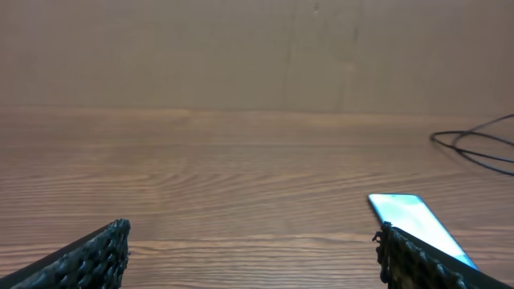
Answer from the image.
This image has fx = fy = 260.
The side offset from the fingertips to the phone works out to 194 mm to the right.
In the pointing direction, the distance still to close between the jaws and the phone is 202 mm.
